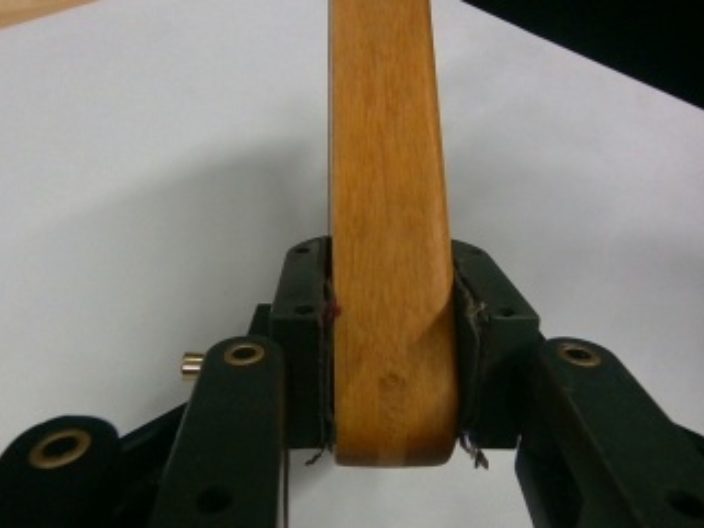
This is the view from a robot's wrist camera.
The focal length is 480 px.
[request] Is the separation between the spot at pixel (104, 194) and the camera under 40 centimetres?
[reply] Yep
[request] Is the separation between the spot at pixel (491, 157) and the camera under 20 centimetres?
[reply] Nope
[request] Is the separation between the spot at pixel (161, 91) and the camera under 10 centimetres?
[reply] Nope
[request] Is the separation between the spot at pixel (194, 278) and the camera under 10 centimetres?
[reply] Nope
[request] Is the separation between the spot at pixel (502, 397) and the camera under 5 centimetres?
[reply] Nope
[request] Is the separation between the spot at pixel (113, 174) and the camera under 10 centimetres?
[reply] Nope
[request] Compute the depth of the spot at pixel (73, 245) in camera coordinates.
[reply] 21.4 centimetres
